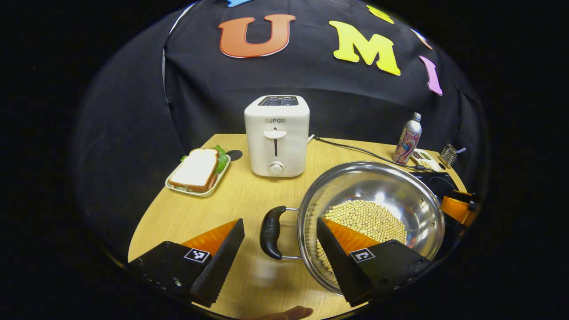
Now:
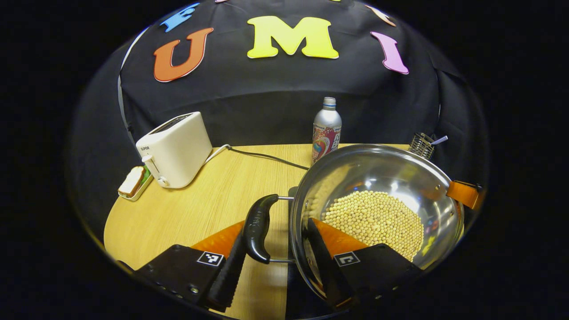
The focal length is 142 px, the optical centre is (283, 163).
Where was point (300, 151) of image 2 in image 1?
[379, 149]
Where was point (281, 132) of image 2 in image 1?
[353, 130]
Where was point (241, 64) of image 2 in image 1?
[326, 60]
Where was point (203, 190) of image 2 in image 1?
hidden
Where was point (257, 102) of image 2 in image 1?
[338, 99]
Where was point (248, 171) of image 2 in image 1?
hidden
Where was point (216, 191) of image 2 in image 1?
hidden
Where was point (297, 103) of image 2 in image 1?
[369, 107]
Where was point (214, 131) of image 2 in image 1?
hidden
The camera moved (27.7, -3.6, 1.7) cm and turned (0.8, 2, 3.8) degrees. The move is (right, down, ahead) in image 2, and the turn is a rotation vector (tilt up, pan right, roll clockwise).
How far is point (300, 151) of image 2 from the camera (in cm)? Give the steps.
Match in image 1: (379, 149)
Lens distortion: too large to triangulate
Depth ≈ 42.1 cm
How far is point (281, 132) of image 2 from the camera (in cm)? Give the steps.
Match in image 1: (353, 130)
Lens distortion: too large to triangulate
Depth ≈ 53.8 cm
